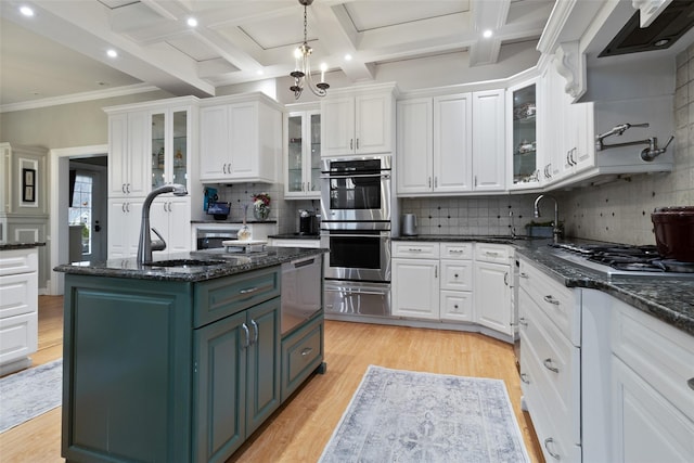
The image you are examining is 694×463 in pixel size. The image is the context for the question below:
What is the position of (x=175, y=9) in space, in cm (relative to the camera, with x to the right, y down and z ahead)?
(-141, -182, 298)

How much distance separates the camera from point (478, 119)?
3625mm

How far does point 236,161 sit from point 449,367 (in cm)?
307

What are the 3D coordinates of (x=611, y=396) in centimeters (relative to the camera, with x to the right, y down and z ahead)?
(76, 47, 105)

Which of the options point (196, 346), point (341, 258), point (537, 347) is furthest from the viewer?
point (341, 258)

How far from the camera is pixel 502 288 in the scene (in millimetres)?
3191

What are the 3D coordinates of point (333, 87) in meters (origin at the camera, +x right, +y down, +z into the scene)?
(-0.16, -1.72, 4.34)

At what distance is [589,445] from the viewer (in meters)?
1.09

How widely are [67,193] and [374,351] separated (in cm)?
527

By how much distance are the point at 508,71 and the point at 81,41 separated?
4.09 meters

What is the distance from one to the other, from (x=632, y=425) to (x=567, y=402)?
27 cm

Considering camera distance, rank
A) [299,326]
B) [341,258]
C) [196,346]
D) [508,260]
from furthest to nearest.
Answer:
[341,258]
[508,260]
[299,326]
[196,346]

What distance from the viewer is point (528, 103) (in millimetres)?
3344

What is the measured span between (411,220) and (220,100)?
2560 millimetres

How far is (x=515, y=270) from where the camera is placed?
2.52 meters

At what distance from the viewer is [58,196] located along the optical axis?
5.29 meters

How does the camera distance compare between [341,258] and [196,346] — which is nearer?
[196,346]

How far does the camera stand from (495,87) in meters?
3.56

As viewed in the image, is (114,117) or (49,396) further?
(114,117)

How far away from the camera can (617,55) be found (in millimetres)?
1758

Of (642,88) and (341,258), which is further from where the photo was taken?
(341,258)

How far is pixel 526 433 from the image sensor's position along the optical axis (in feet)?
6.01

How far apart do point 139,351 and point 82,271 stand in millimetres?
410
